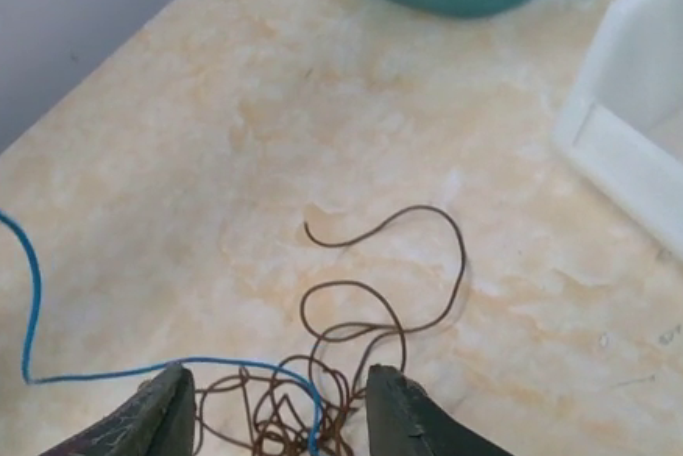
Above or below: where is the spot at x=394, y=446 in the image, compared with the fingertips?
below

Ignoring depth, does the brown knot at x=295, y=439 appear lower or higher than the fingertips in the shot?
lower

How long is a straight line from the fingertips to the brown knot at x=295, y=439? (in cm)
18.6 cm

